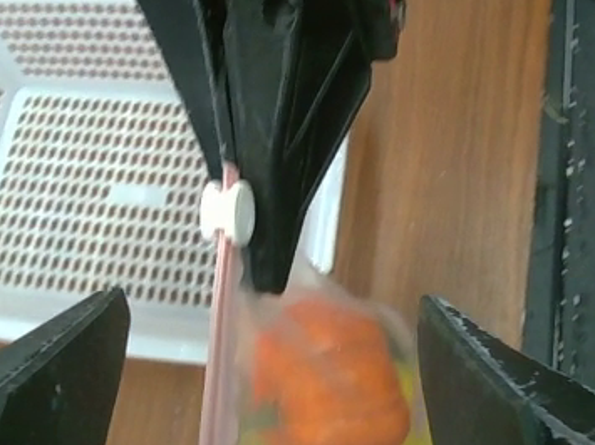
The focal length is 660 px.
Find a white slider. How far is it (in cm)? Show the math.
Location: (225, 209)
Edge pixels: (227, 188), (227, 240)
Apparent size = 240 - 188 = 52 px
Actual size ≈ 1.3 cm
Distance = focal length × actual size / apparent size = 660 × 1.3 / 52 = 16.5 cm
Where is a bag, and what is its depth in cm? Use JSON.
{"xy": [279, 444], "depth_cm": 19.0}
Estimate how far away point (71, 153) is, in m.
0.561
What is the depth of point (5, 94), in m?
0.577
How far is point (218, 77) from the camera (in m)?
0.166
